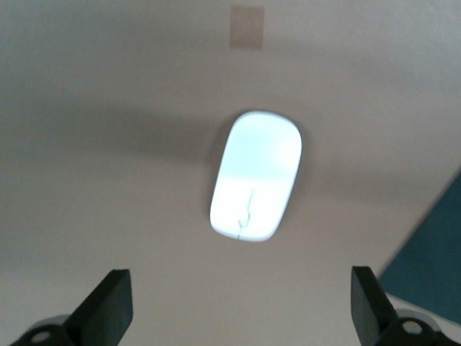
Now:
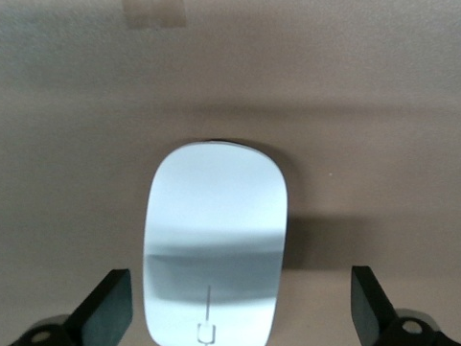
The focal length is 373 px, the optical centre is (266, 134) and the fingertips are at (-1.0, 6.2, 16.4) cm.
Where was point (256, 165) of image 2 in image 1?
[287, 130]
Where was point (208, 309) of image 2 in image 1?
[249, 201]
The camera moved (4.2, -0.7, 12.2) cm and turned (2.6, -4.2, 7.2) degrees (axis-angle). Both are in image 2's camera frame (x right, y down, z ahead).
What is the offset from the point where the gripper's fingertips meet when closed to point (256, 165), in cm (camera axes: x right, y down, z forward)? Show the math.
Match in image 1: (287, 130)
Lens distortion: small
Corrected for the turn = (287, 130) rotated by (-2.6, 4.2, -7.2) degrees = (315, 143)
Disparity in x = 315 - 256 = 59 px
Pixels from centre = 315 - 266 = 49 px
Depth = (focal length · move right - pixels from centre · move ahead) / disparity = (373 · 4.2 - 49 · 12.2) / 59 = (1566.6 - 597.8) / 59 = 968.8 / 59 = 16.4 cm
Right of the camera = (x - centre x) · depth / focal length = (256 - 266) · 16.4 / 373 = -0.4 cm
Down from the camera = (y - centre y) · depth / focal length = (165 - 134) · 16.4 / 373 = 1.4 cm
From the fingertips = (right, down, depth) - fingertips = (-0.4, 1.4, 16.4) - (-1.0, 6.2, 16.4) = (0.6, -4.8, 0.0) cm
Between the fingers? no
